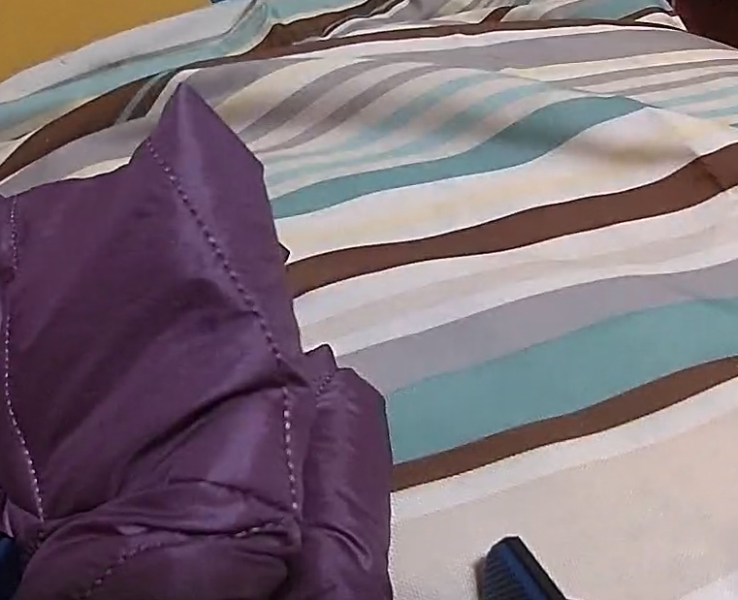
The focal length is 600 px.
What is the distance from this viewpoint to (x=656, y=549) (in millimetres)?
116

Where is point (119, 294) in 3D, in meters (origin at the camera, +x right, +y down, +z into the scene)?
(-0.055, -0.002, 0.126)

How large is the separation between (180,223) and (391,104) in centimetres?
17.2

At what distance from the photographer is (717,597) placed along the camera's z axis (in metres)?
0.104

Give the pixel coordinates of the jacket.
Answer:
(19, 357)

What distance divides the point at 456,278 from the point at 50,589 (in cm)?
15.0

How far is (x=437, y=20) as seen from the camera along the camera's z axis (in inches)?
26.72

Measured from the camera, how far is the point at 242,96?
299mm

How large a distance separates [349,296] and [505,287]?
5.1 centimetres

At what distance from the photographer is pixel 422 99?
0.886 ft

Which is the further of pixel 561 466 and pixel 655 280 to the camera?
pixel 655 280

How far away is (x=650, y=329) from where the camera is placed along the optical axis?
0.543 feet

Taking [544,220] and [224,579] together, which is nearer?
[224,579]

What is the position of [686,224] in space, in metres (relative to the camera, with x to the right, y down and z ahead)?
(0.119, -0.031, 0.201)

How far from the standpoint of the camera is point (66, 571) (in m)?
0.087

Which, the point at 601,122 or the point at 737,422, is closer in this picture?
the point at 737,422

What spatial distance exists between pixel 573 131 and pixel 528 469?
165mm

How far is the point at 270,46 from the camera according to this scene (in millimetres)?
752
